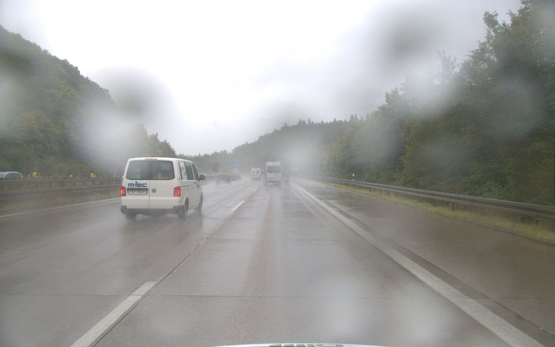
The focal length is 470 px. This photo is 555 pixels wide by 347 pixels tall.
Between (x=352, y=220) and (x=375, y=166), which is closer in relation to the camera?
(x=352, y=220)

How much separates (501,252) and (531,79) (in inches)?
533

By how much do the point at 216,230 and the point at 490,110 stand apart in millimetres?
20484

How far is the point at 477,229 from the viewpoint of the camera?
46.5 feet

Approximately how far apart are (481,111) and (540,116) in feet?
19.7

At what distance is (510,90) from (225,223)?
1572 centimetres

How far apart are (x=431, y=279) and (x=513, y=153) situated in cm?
1747

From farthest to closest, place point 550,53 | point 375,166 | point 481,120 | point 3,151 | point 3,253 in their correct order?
point 3,151
point 375,166
point 481,120
point 550,53
point 3,253

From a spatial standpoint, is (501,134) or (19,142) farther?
(19,142)

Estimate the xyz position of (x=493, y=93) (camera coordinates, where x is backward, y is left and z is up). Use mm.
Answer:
(-22679, -10298, 3583)

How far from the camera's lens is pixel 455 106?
2771cm

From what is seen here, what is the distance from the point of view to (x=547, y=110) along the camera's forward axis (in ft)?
61.3

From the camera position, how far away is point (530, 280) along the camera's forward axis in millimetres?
6635

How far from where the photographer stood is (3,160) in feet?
193

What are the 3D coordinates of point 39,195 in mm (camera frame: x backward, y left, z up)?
(-20222, 10518, -1000)

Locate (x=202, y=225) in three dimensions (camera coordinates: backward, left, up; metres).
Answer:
(-12.89, 2.19, -1.44)

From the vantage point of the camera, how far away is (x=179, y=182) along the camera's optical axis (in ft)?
42.8

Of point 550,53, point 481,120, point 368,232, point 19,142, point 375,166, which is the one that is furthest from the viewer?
point 19,142

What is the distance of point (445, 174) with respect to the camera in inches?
1061

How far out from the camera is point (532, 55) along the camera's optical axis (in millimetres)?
21089

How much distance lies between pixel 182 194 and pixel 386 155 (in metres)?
35.1

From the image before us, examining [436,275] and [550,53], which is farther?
[550,53]

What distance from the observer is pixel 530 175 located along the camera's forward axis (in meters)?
20.1
